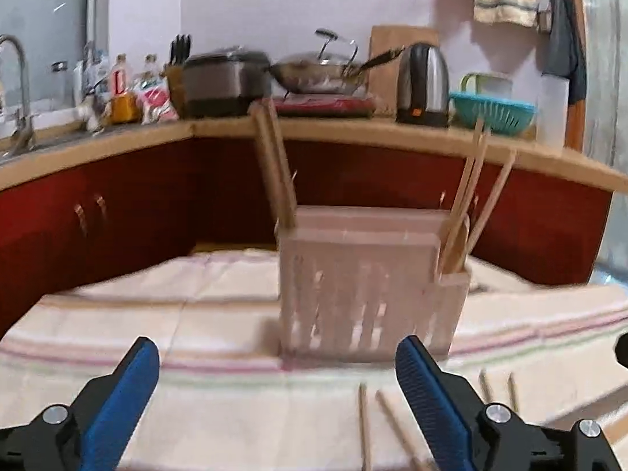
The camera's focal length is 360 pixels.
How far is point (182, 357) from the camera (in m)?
0.357
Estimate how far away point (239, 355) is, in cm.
36.4
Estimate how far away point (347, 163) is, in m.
0.787
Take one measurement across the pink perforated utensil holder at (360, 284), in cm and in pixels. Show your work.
Real span ~ 15.0 cm
Opposite edges: (371, 360), (375, 208)
Apparent span = sqrt((375 - 371)**2 + (360 - 208)**2) = 152 px
